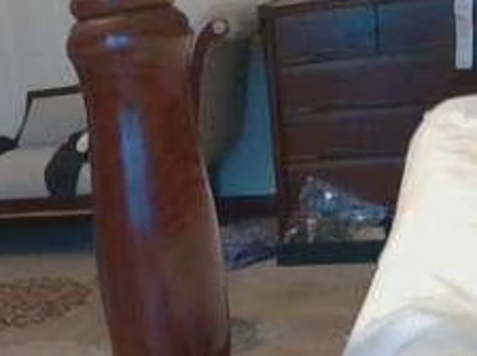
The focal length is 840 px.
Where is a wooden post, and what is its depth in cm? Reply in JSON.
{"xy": [160, 259], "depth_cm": 61.2}
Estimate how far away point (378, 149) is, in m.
3.010
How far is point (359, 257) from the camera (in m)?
2.841
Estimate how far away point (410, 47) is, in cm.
286.5
